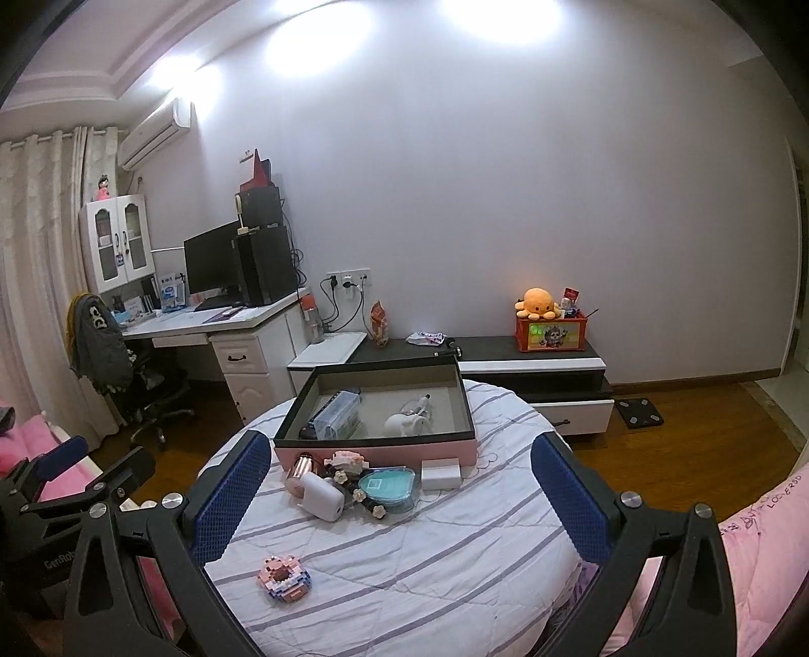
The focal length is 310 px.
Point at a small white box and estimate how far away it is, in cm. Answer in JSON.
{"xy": [442, 474], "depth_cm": 36.7}
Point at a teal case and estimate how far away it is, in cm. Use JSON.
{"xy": [387, 485], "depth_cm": 35.1}
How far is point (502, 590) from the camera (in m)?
0.22
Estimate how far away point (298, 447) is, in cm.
40.3
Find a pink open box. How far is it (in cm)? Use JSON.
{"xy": [374, 450], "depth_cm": 39.5}
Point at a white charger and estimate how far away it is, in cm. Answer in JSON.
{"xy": [324, 498], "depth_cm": 32.9}
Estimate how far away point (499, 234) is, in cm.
138.7
